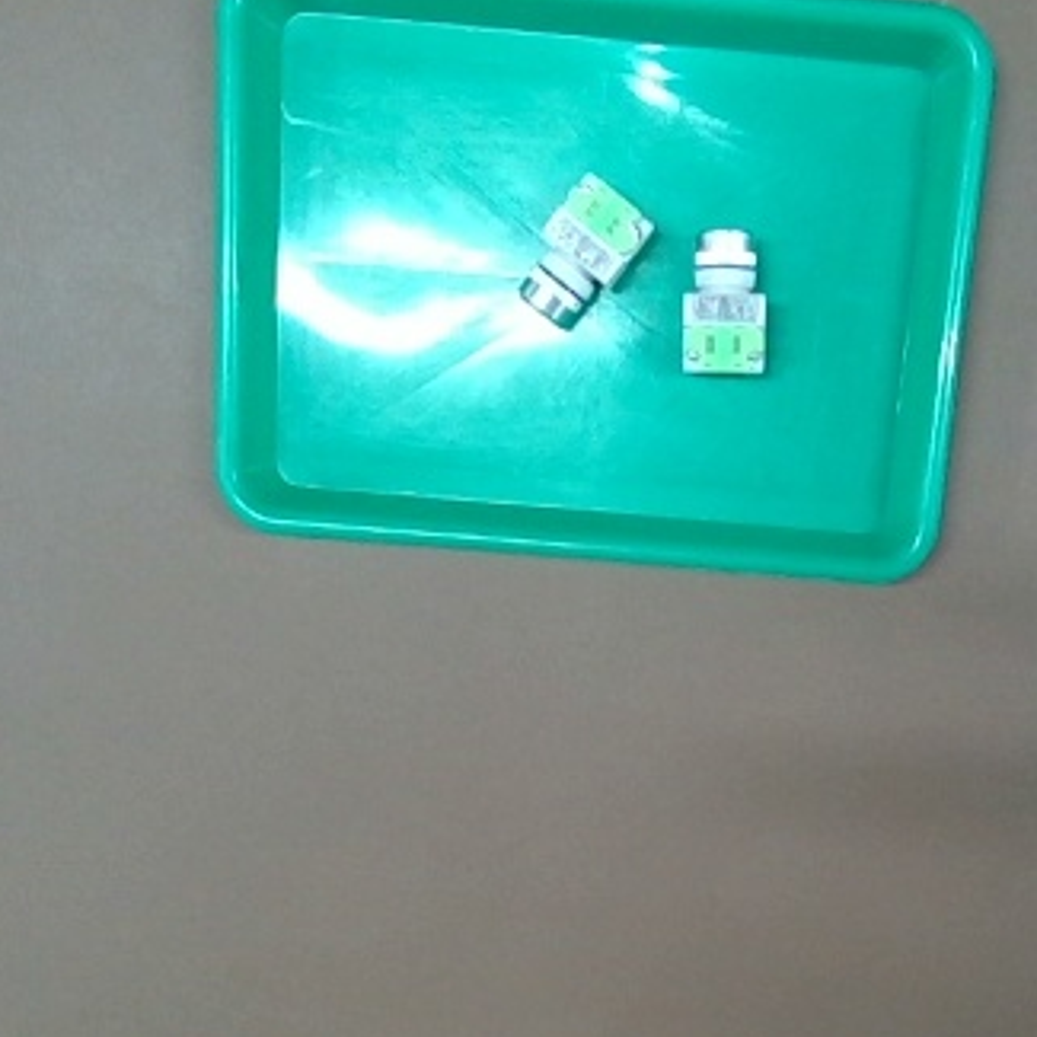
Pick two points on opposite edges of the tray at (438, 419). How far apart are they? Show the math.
Physical size ≈ 34.0 cm
Edge pixels: (218, 233), (968, 297)
Size in the image = sqrt((968 - 218)^2 + (297 - 233)^2) = 753 px
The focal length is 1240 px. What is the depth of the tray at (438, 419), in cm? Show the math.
Depth = focal length * physical size / size in the image = 1240 * 34.0 / 753 = 56.0 cm
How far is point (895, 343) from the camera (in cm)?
58.5
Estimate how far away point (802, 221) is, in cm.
57.3
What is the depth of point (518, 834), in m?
0.636
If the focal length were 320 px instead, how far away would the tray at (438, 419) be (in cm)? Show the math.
Depth = focal length * physical size / size in the image = 320 * 34.0 / 753 = 14.4 cm
